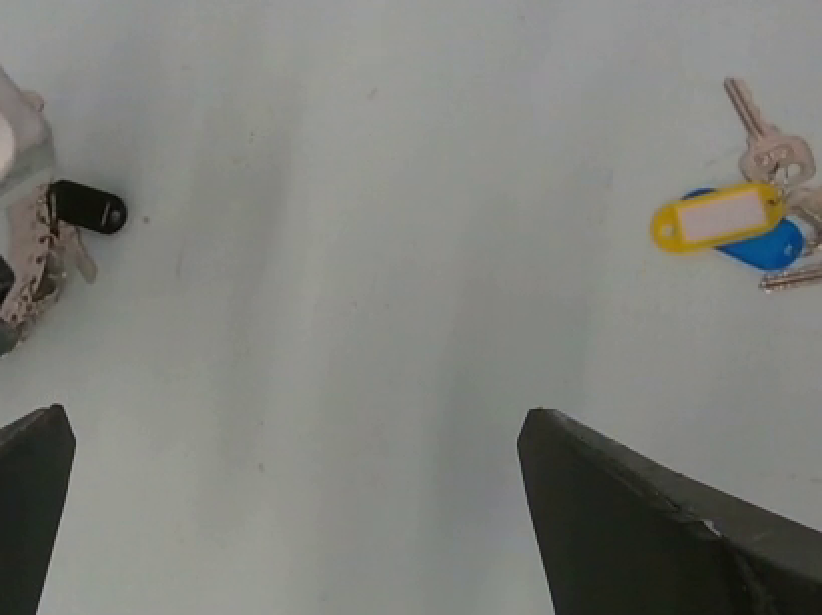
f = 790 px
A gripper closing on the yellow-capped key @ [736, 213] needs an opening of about 2.1 centimetres.
